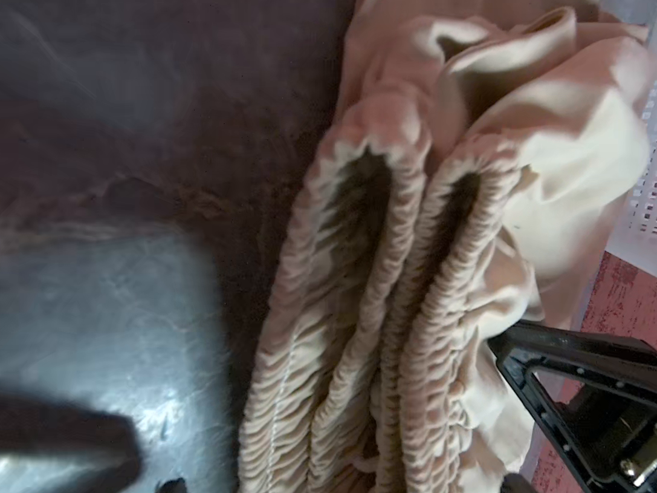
From this vantage point, how far off is the point at column 116, row 394, in centimetres? Answer in JSON. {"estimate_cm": 9.0}
Give the depth of the point at column 508, row 468 relative to the camera. [centimetres] Answer in JSON. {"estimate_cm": 20.5}
Which is farther away in this picture, the point at column 178, row 175 or the point at column 232, row 417? Answer in JSON. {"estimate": "point at column 232, row 417"}
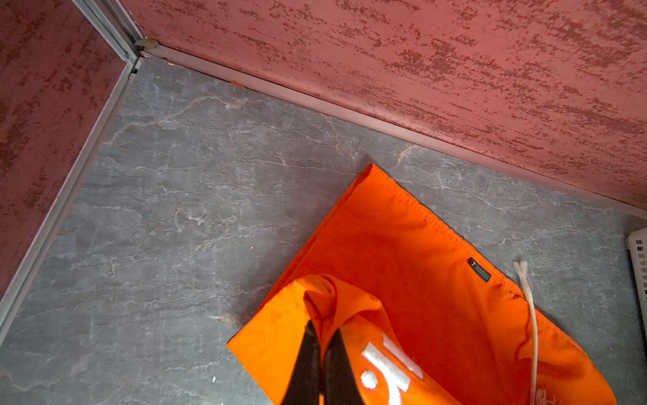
From this vantage point, how far off is the point at column 338, row 175, in centimetres? Answer in JSON. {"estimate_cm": 34.7}
Give the depth of the point at column 546, row 181 relative to the camera. [centimetres] Answer in JSON. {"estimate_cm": 39.6}
Which is farther away in this picture, the point at column 381, row 72 or the point at column 313, row 109? Answer in JSON. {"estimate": "point at column 313, row 109"}
